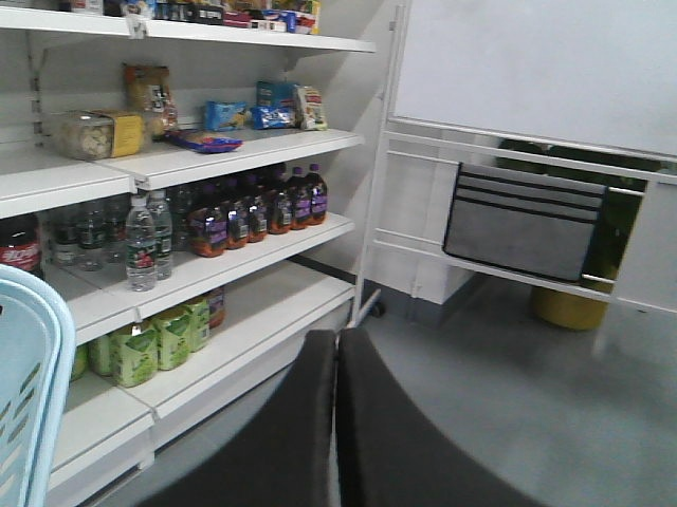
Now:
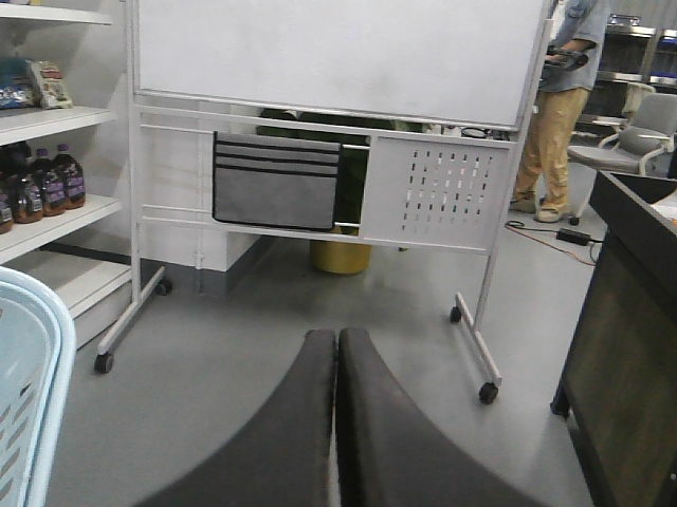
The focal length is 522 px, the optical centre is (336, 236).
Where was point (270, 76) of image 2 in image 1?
[533, 108]
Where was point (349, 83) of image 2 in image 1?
[629, 119]
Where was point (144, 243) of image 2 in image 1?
[369, 265]
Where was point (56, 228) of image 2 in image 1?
[300, 242]
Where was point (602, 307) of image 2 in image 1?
out of view
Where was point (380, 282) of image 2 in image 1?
[615, 346]
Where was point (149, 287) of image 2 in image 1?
[366, 308]
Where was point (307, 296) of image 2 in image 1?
[526, 346]
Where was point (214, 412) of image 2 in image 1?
hidden
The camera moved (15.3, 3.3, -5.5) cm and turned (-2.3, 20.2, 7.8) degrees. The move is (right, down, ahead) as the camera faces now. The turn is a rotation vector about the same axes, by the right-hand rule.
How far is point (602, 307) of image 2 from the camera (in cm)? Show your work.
Match in image 1: out of view, so can't triangulate
Depth ≈ 138.4 cm
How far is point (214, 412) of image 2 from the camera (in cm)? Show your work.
Match in image 1: hidden, so can't triangulate
Depth ≈ 149.9 cm
